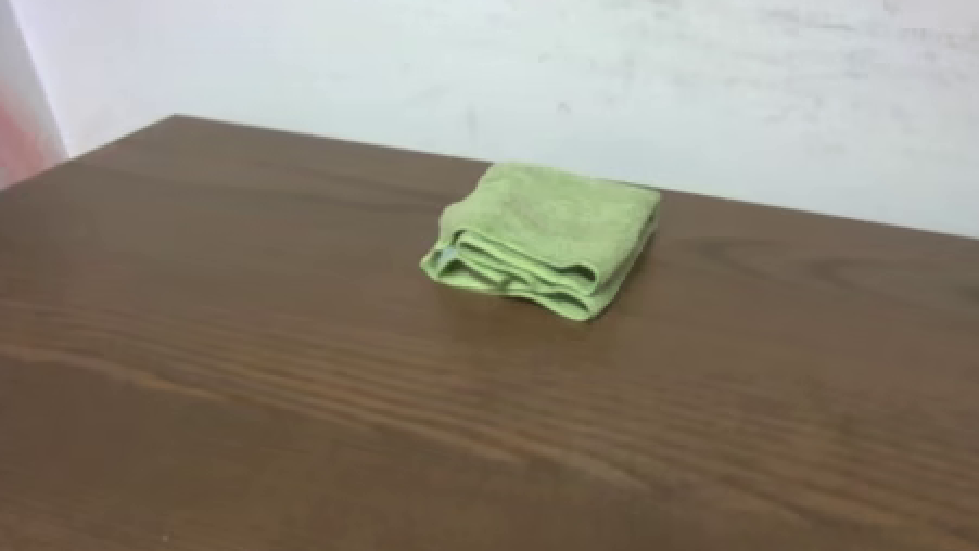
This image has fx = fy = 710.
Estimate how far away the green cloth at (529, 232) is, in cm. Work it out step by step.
Actual size ≈ 13.0 cm
Edge pixels: (445, 209), (633, 260)
Size in pixels = √((633 − 445)² + (260 − 209)²) = 195 px
Depth = focal length × actual size / size in pixels = 710 × 13.0 / 195 = 47.3 cm
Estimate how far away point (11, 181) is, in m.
0.738
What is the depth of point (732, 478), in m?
0.338
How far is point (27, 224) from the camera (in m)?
0.489
